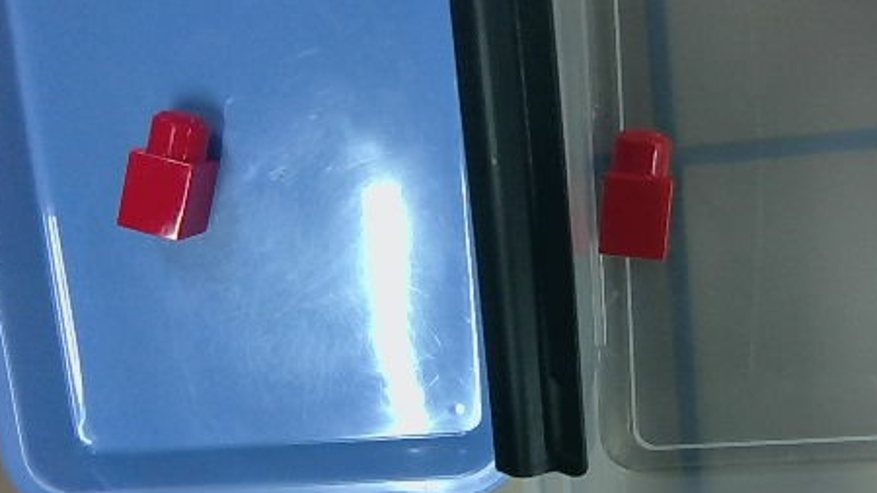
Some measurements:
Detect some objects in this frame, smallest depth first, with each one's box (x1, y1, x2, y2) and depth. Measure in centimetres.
- red toy block: [600, 131, 674, 259], 40.3 cm
- red toy block: [117, 111, 218, 240], 41.5 cm

